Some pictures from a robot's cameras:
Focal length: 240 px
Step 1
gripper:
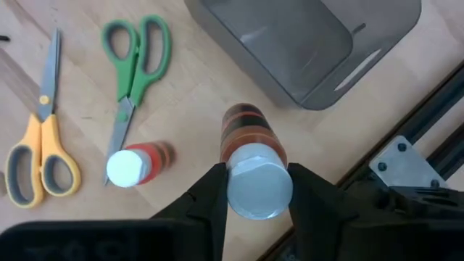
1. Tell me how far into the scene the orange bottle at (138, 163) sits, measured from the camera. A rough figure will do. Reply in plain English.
The camera is 17 cm from the orange bottle at (138, 163).
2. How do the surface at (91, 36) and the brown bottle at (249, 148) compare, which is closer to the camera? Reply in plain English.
It's the brown bottle at (249, 148).
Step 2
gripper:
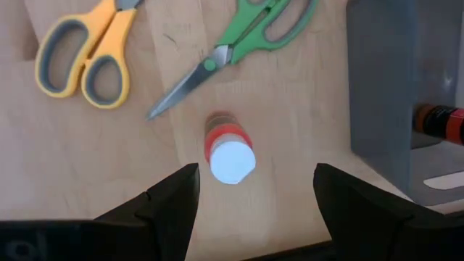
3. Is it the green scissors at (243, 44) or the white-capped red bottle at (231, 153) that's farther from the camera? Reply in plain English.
The green scissors are farther.
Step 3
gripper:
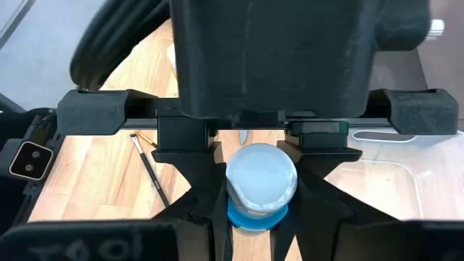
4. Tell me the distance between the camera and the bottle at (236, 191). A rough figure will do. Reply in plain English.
Somewhere near 8 cm.
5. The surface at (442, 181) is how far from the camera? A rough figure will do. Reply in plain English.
Depth: 27 cm.
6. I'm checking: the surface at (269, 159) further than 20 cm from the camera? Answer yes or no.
No.
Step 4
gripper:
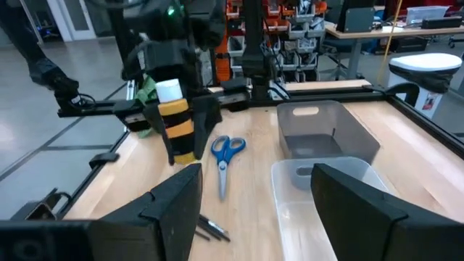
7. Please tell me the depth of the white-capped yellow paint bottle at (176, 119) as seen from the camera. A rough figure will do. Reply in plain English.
Estimated at 27 cm.
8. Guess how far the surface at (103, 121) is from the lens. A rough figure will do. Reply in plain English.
About 260 cm.
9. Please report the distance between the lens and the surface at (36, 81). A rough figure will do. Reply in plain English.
Depth: 64 cm.
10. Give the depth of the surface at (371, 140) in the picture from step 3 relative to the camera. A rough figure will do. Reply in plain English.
I'd estimate 29 cm.
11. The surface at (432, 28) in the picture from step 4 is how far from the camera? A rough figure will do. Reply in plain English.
Roughly 194 cm from the viewpoint.
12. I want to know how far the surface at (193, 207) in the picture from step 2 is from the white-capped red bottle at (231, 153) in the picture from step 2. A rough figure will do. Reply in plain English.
Around 5 cm, point to point.
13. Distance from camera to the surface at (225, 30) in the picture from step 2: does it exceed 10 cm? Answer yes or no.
Yes.
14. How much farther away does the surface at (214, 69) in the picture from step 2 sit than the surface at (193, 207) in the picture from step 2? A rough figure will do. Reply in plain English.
I'd say 12 cm.
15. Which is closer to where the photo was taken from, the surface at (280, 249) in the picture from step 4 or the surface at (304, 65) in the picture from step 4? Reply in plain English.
The surface at (280, 249) in the picture from step 4.
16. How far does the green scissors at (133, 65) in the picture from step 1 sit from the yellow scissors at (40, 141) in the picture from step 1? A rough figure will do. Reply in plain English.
I get 13 cm.
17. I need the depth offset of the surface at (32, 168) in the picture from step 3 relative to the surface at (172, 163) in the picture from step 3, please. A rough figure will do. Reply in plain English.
My estimate is 19 cm.
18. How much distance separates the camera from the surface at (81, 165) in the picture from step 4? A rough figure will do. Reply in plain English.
The depth is 189 cm.
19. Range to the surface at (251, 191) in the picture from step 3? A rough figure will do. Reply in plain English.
Its depth is about 8 cm.
